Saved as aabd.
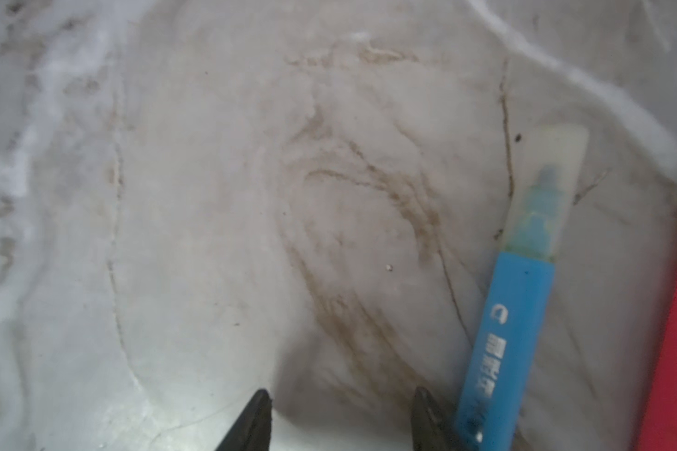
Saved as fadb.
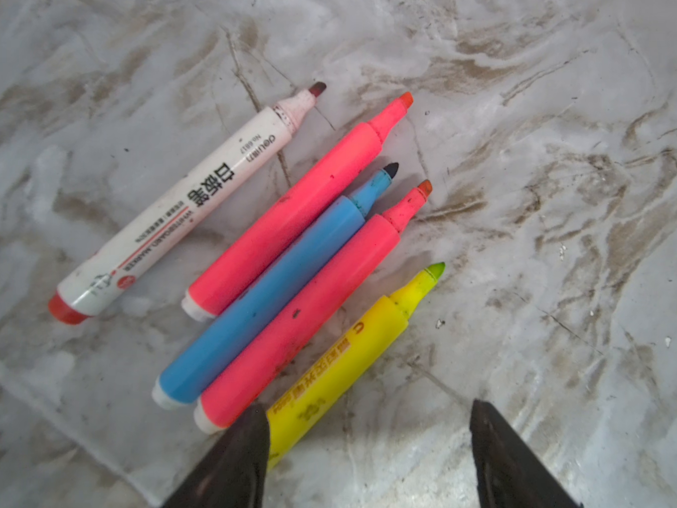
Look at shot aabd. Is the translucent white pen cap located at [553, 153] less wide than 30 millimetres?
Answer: Yep.
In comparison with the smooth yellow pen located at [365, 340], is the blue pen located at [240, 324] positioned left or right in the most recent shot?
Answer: Left.
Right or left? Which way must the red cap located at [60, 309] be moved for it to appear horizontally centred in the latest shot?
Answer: Right.
